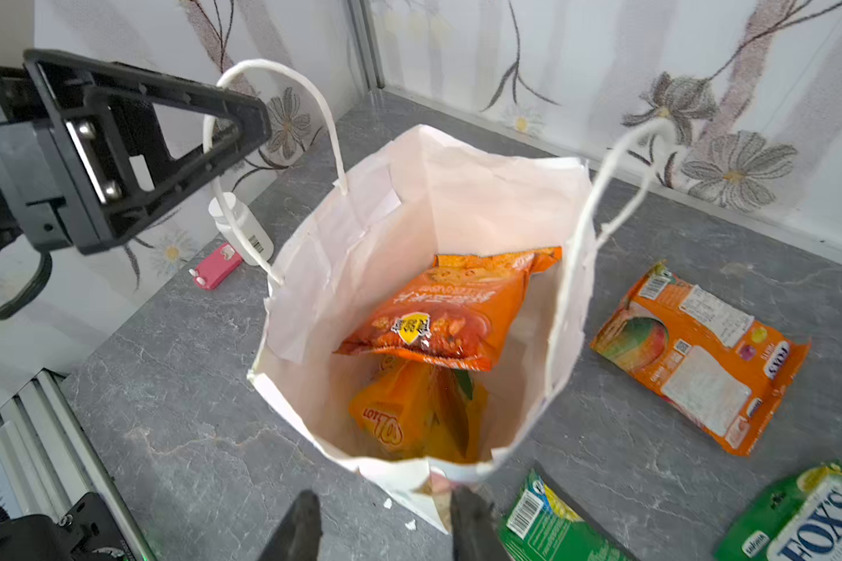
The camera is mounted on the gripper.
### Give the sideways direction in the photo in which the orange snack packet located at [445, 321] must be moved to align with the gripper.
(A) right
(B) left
B

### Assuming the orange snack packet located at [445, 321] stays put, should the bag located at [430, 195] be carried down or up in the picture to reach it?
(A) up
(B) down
B

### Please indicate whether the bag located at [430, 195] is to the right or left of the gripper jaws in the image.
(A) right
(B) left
A

